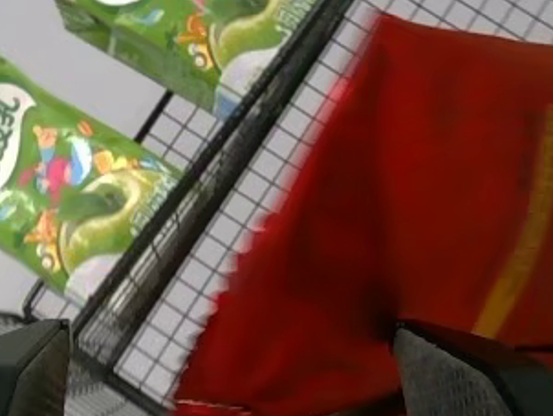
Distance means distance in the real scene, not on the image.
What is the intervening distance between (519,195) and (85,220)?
0.720 feet

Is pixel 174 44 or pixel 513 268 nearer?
pixel 513 268

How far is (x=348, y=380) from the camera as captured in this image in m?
0.111

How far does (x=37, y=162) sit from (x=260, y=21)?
11.7cm

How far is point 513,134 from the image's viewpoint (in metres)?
0.109

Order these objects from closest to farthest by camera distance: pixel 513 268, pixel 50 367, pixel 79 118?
pixel 50 367 < pixel 513 268 < pixel 79 118

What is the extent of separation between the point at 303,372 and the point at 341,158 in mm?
32

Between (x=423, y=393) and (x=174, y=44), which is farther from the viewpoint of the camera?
(x=174, y=44)

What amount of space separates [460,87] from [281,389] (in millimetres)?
48

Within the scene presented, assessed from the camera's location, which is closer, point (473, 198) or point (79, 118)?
point (473, 198)

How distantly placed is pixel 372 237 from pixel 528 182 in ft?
0.092

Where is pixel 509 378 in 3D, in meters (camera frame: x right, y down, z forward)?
(0.025, 0.019, 0.081)

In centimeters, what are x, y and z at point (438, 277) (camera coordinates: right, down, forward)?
(2.4, 1.1, 11.2)

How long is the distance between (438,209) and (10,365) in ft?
0.200

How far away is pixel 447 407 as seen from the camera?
91mm

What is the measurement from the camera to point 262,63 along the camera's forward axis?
1.090 ft

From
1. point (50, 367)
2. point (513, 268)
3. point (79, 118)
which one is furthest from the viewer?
point (79, 118)

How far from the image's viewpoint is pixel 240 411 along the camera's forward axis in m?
0.102

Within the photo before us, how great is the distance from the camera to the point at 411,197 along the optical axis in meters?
0.101

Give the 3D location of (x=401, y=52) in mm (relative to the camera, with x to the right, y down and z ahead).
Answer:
(15, -19, 97)

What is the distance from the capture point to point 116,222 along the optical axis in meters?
0.303

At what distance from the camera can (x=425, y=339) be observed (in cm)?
9.6

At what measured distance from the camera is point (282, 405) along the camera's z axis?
10.7cm
